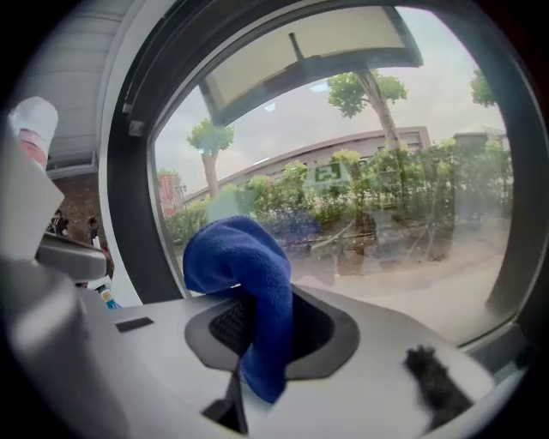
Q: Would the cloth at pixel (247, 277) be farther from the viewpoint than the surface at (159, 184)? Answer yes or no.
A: no
